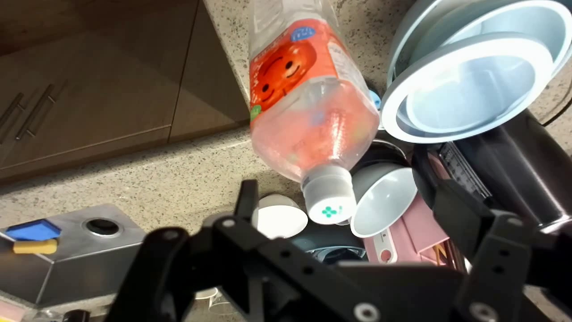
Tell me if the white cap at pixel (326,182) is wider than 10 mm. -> Yes
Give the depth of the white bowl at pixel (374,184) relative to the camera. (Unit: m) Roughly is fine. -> 0.51 m
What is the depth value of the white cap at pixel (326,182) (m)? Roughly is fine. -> 0.20 m
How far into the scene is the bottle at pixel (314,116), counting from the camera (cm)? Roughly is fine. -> 21 cm
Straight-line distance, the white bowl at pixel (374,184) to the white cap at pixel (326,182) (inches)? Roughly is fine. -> 13 in
